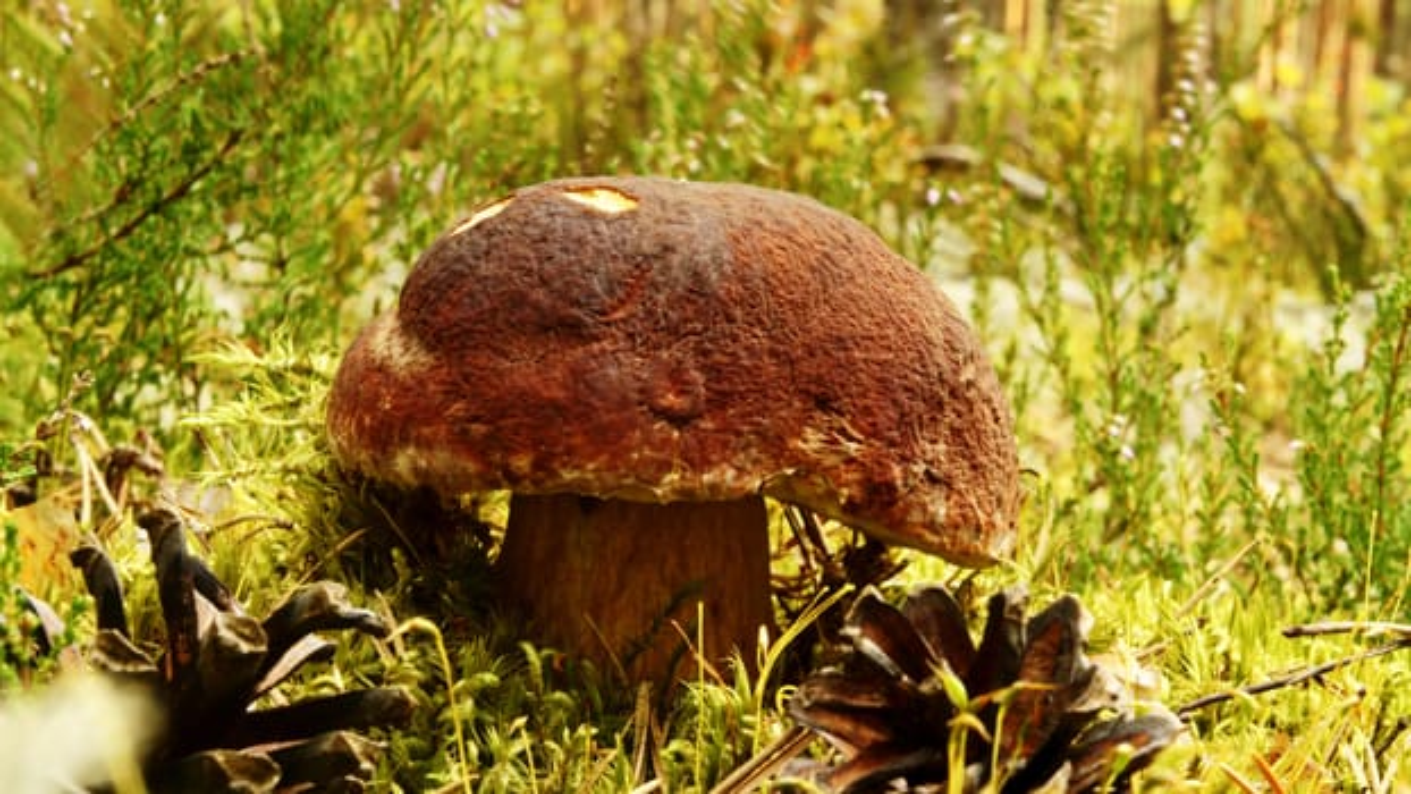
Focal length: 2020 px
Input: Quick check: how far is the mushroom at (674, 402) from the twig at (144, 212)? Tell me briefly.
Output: They're about 210 millimeters apart.
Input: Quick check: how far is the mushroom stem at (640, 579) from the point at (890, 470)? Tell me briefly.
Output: They're about 53 millimeters apart.
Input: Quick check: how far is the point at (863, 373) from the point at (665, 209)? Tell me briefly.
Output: They're about 44 millimeters apart.
